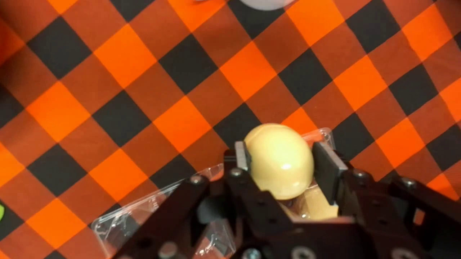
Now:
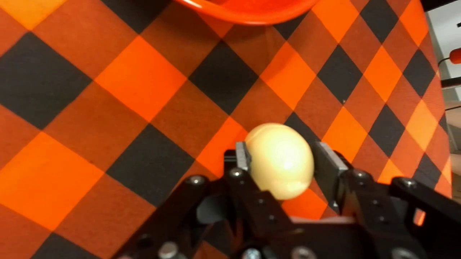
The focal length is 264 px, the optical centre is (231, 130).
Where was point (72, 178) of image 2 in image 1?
[372, 86]
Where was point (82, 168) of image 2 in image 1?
[378, 82]
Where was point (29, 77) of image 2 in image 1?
[369, 24]
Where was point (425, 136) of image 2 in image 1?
out of view
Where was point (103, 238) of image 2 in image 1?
[376, 125]
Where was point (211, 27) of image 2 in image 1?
out of view
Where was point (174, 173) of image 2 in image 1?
[423, 98]
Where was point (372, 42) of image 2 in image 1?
out of view
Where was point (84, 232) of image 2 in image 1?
[368, 118]
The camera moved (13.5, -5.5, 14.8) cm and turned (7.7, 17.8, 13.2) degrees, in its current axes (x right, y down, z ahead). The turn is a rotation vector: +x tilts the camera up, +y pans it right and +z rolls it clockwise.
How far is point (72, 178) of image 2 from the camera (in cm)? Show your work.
Same point in image 1: (372, 86)
Lens distortion: small
Corrected for the turn = (372, 86) rotated by (-7.7, -17.8, -13.2) degrees = (270, 106)
Disparity in x = 270 - 72 = 198 px
Pixels from centre = 270 - 231 = 39 px
Depth = (focal length * move right - pixels from centre * move ahead) / disparity = (264 * 13.5 - 39 * 14.8) / 198 = (3564 - 577.2) / 198 = 2986.8 / 198 = 15.1 cm
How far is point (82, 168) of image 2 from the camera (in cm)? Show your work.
Same point in image 1: (378, 82)
Lens distortion: small
Corrected for the turn = (378, 82) rotated by (-7.7, -17.8, -13.2) degrees = (274, 102)
Disparity in x = 274 - 82 = 192 px
Pixels from centre = 274 - 231 = 43 px
Depth = (focal length * move right - pixels from centre * move ahead) / disparity = (264 * 13.5 - 43 * 14.8) / 192 = (3564 - 636.4) / 192 = 2927.6 / 192 = 15.2 cm
